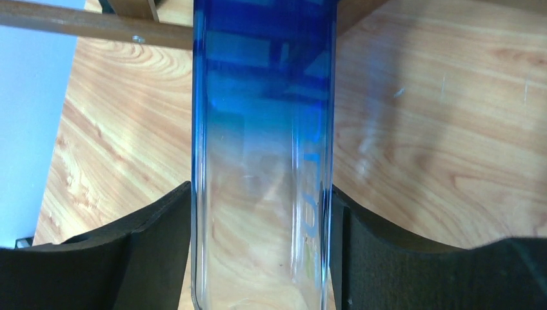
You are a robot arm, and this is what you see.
I want to know how far the surface at x=301, y=75 is from the surface at x=211, y=292.
(A) 0.18 meters (B) 0.10 meters
=> (B)
Compute the depth of the surface at x=265, y=75 in camera coordinates.
(A) 0.07 meters (B) 0.19 meters (C) 0.12 meters (D) 0.31 meters
=> (C)
The surface at x=134, y=107 vs the surface at x=301, y=75: how much deeper into the scene is the first?
(A) 0.19 meters (B) 0.33 meters (C) 0.11 meters
=> (A)
